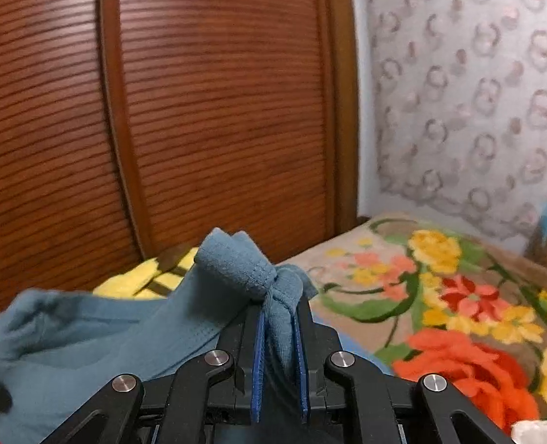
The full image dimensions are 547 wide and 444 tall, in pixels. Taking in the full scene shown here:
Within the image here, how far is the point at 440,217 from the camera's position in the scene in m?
1.707

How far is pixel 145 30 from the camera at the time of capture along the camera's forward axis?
537 mm

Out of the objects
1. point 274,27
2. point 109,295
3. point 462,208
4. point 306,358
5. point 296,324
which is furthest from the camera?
point 462,208

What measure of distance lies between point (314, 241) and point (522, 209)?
1238 mm

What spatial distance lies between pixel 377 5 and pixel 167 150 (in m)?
1.714

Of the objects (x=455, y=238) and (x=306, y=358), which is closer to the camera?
(x=306, y=358)

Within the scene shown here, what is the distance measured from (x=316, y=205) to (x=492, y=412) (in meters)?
0.875

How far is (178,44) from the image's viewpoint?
23.60 inches

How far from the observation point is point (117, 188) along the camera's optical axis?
662 millimetres

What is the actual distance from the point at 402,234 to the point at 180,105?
875 mm

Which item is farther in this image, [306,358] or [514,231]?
[514,231]

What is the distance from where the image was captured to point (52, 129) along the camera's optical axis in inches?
20.22

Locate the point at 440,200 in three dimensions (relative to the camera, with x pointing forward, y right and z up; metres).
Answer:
(1.676, 1.046, 0.136)

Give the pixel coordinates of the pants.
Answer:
(128,338)

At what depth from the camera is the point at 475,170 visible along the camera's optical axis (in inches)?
56.12

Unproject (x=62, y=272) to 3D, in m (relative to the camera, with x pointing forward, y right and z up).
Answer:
(0.612, -0.529, -0.126)

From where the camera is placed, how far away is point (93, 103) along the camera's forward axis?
1.832 feet

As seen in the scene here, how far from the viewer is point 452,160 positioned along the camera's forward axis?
5.022ft

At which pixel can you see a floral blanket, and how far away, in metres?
(480, 328), 0.639 metres
